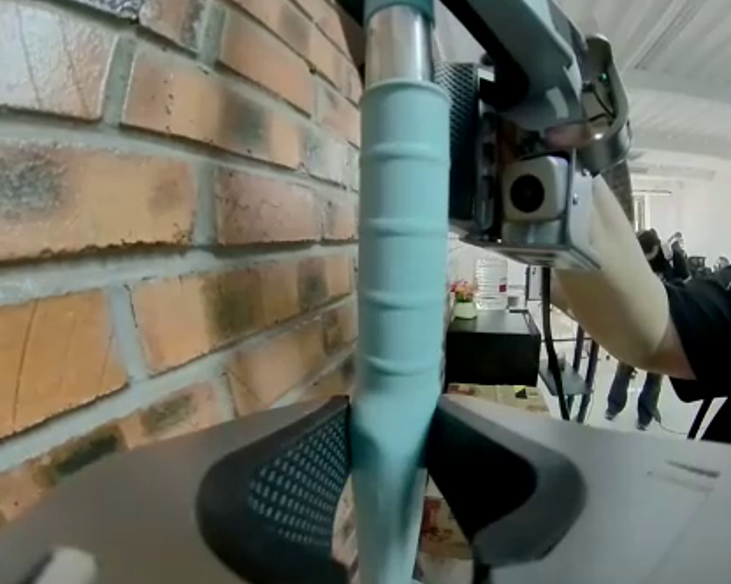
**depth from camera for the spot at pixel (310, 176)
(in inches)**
About 9.1 inches.

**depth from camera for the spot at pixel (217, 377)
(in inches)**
About 6.1 inches.

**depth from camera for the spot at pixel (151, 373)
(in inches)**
About 4.6 inches.

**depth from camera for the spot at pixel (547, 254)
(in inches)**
About 4.9 inches.

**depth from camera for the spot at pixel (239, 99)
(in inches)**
About 5.9 inches.

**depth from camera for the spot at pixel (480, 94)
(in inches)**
About 4.4 inches.

